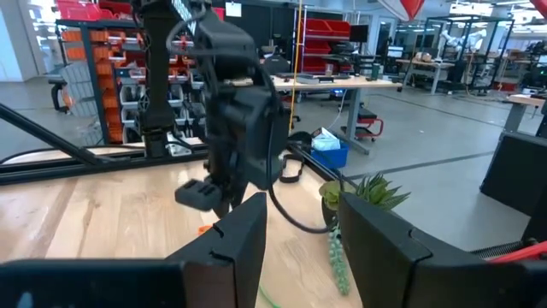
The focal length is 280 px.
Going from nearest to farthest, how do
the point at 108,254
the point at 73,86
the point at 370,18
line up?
1. the point at 108,254
2. the point at 73,86
3. the point at 370,18

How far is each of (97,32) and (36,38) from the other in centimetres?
403.5

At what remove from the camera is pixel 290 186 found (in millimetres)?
624

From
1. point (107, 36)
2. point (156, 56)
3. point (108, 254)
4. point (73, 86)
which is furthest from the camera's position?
point (73, 86)

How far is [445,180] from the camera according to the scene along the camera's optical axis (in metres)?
2.459

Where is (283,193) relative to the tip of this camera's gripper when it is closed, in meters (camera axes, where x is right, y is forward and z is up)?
(0.008, 0.484, -0.063)

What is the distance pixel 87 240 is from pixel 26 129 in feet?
1.023

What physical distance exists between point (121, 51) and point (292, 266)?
2.258m

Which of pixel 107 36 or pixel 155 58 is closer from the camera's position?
pixel 155 58

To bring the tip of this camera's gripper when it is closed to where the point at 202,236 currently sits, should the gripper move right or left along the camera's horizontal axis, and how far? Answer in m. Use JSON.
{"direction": "left", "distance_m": 0.029}

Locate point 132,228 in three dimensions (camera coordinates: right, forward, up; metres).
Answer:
(-0.244, 0.470, -0.125)

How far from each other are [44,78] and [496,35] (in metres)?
8.563

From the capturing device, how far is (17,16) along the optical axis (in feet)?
14.553

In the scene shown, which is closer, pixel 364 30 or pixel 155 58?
pixel 155 58

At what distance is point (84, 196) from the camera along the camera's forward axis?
21.77 inches

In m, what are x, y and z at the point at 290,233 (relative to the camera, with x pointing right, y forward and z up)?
(0.026, 0.473, -0.134)

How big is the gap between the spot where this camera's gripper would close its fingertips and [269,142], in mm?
205

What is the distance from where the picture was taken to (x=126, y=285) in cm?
3.6

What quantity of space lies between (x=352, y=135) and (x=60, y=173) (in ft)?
9.454

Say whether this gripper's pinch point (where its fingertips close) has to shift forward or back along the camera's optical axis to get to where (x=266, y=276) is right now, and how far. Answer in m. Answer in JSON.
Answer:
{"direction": "forward", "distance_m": 0.277}

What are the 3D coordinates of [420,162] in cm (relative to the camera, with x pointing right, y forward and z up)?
(147.5, 280.1, -6.5)

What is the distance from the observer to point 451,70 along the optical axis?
538.2 centimetres

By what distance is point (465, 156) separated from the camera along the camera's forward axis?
2.957 m

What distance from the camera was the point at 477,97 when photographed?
5.340 metres

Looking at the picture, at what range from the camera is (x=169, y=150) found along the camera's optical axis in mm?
725

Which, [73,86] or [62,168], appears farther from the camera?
[73,86]

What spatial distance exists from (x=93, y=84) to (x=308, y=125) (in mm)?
2286
